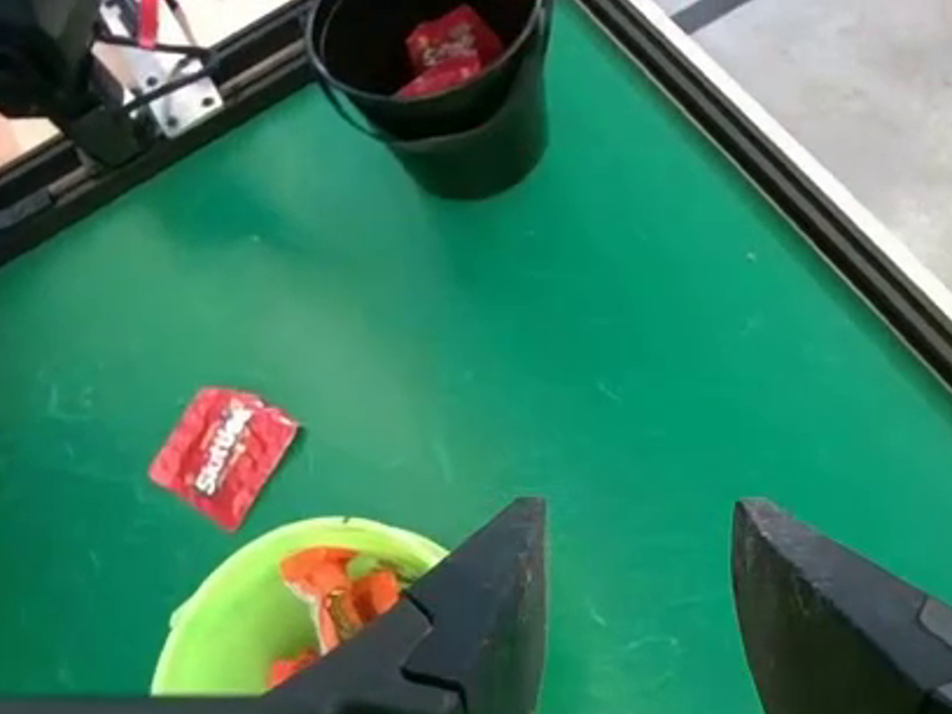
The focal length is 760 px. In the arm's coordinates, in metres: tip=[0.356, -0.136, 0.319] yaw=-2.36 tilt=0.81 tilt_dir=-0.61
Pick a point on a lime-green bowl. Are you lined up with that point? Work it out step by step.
Lime-green bowl: pixel (241, 626)
Where the gripper would land, going straight down: (717, 705)
Error right in the picture: about -0.221 m
Error up in the picture: about 0.030 m
Picture right, in the arm's axes = (cos(yaw), sin(yaw)) = (cos(-2.36), sin(-2.36)) = (-0.710, -0.704)
Picture up, in the arm's axes = (-sin(yaw), cos(yaw)) = (0.704, -0.710)
Move = error right * picture right + error up * picture up = -0.221 * (-0.710, -0.704) + 0.030 * (0.704, -0.710) = (0.178, 0.134) m
New position = tip + move = (0.356, -0.136) + (0.178, 0.134) = (0.534, -0.002) m
Distance to move = sqrt(0.178^2 + 0.134^2) = 0.223 m
Lined up (within 0.02 m)? 0.223 >= 0.02, so no
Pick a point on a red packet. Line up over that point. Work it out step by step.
Red packet: pixel (229, 439)
Where the gripper would land, going straight down: (717, 705)
Error right in the picture: about -0.297 m
Error up in the picture: about 0.159 m
Picture right, in the arm's axes = (cos(yaw), sin(yaw)) = (cos(-2.36), sin(-2.36)) = (-0.710, -0.704)
Picture up, in the arm's axes = (-sin(yaw), cos(yaw)) = (0.704, -0.710)
Move = error right * picture right + error up * picture up = -0.297 * (-0.710, -0.704) + 0.159 * (0.704, -0.710) = (0.323, 0.096) m
New position = tip + move = (0.356, -0.136) + (0.323, 0.096) = (0.679, -0.040) m
Distance to move = sqrt(0.323^2 + 0.096^2) = 0.337 m
Lined up to begin with (within 0.02 m)? 0.337 >= 0.02, so no
